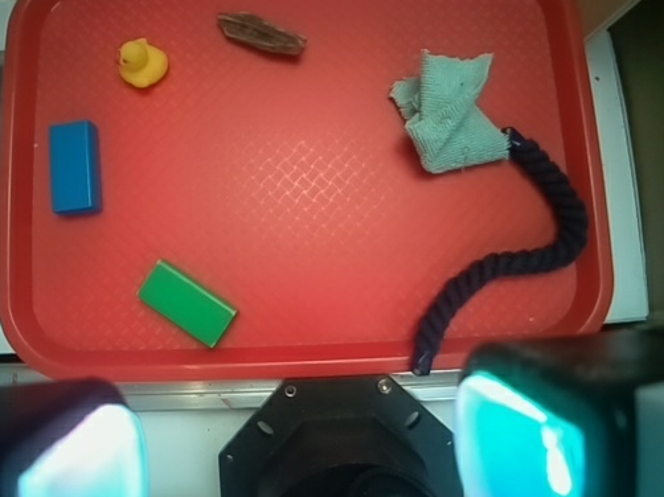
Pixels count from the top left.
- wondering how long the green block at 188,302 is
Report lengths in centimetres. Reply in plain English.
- I'd put the green block at 188,302 at 6.4 cm.
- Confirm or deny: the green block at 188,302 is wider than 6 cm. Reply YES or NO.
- NO
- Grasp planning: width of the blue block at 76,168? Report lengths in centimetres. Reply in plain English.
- About 3.3 cm across.
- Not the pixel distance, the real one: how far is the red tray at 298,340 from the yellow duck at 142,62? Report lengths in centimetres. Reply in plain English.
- approx 21.9 cm
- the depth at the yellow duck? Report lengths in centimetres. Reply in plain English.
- Approximately 29.6 cm.
